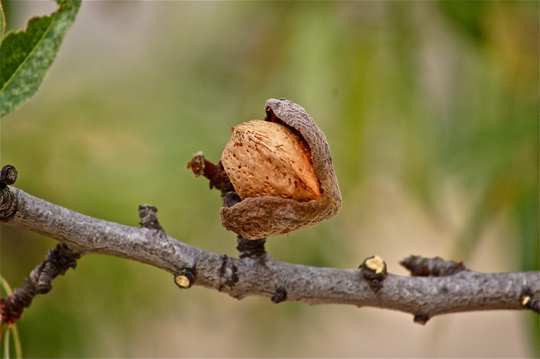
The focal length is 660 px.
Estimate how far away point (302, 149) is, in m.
0.178
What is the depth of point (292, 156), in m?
0.174
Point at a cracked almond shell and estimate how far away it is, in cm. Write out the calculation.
Position in the image: (281, 208)
Edges: (264, 237), (314, 122)
Apparent span = √((314 - 264)² + (237 - 122)²) = 125 px
Actual span ≈ 3.3 cm
Distance = focal length × actual span / apparent span = 660 × 3.3 / 125 = 17.4 cm
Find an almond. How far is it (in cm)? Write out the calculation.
Position in the image: (270, 162)
Edges: (229, 141), (319, 191)
Apparent span = √((319 - 229)² + (191 - 141)²) = 103 px
Actual span ≈ 2.7 cm
Distance = focal length × actual span / apparent span = 660 × 2.7 / 103 = 17.3 cm
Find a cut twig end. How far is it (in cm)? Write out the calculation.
Position in the image: (374, 272)
Edges: (371, 256), (378, 291)
Apparent span = √((378 - 371)² + (291 - 256)²) = 36 px
Actual span ≈ 1.1 cm
Distance = focal length × actual span / apparent span = 660 × 1.1 / 36 = 20.2 cm
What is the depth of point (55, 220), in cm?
18.5
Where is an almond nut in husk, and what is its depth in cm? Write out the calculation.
Position in the image: (290, 164)
Edges: (271, 235), (289, 101)
Apparent span = √((289 - 271)² + (235 - 101)²) = 135 px
Actual span ≈ 3.6 cm
Distance = focal length × actual span / apparent span = 660 × 3.6 / 135 = 17.6 cm
